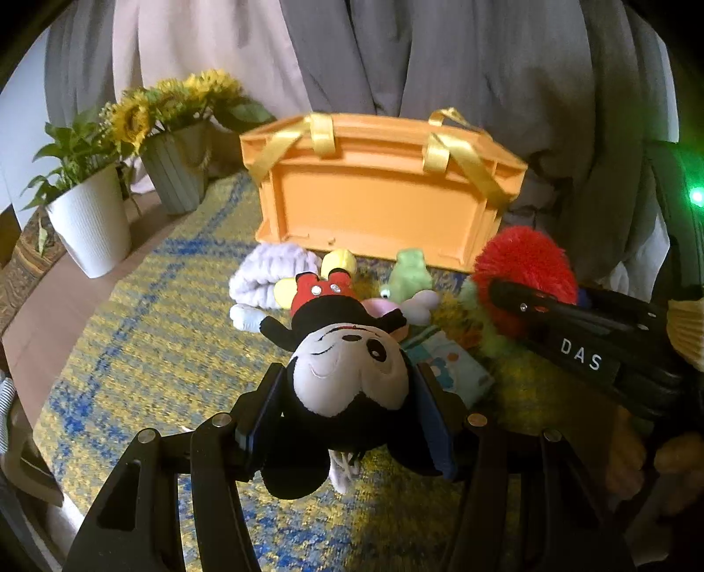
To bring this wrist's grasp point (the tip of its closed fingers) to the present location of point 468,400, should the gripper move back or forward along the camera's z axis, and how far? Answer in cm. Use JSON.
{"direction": "forward", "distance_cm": 2.5}

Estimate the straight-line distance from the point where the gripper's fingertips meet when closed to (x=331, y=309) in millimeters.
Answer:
33

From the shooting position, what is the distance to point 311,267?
0.23m

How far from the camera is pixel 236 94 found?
36.6 cm

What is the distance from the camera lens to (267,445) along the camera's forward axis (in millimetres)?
76

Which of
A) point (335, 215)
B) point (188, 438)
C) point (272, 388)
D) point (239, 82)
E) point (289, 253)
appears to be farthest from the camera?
point (239, 82)

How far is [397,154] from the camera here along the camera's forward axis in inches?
8.53

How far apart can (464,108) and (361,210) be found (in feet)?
0.91

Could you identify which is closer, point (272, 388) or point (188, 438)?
point (188, 438)

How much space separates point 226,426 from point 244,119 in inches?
19.44

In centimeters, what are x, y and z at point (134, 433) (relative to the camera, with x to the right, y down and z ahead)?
(-17.1, 10.8, 14.4)

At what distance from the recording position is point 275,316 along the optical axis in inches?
9.44

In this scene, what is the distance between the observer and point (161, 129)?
0.29 meters

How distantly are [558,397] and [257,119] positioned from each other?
58.6cm

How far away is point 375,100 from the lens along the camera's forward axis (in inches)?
14.73

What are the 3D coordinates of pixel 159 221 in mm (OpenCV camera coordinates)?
(-356, -144, 404)

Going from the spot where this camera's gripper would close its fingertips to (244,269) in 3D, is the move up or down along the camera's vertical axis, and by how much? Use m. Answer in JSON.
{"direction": "up", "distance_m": 0.060}

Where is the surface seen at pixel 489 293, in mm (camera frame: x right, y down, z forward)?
(93, -3, 162)

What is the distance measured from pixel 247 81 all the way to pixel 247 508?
61.5cm

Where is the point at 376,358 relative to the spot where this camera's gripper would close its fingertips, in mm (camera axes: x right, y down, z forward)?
(11, -12, -30)

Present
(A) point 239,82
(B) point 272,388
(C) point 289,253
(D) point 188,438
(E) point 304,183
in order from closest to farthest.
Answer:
(D) point 188,438 → (B) point 272,388 → (C) point 289,253 → (E) point 304,183 → (A) point 239,82

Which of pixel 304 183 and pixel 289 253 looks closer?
pixel 289 253

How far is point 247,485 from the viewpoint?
136mm

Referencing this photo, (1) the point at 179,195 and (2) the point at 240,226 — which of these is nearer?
(2) the point at 240,226

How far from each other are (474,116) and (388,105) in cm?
14.8

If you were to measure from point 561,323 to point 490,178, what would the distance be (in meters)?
0.16

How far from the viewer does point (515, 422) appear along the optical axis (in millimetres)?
165
